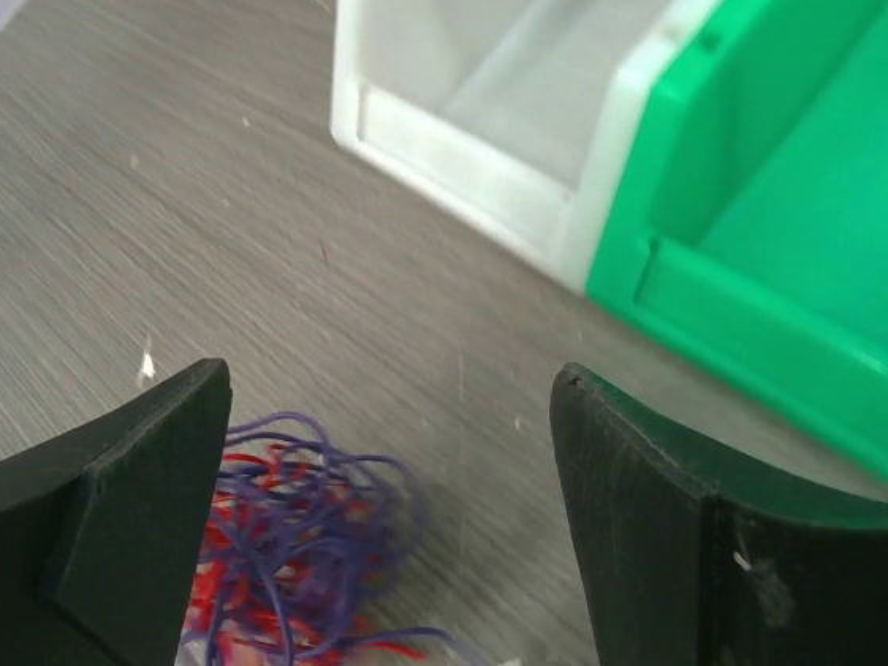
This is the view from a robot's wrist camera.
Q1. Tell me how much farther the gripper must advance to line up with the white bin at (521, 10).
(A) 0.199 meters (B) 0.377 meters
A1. (A) 0.199 meters

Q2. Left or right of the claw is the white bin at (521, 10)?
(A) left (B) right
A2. (B) right

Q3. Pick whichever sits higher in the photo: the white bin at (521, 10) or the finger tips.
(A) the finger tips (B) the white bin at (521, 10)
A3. (B) the white bin at (521, 10)

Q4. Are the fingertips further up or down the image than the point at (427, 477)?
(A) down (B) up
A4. (B) up

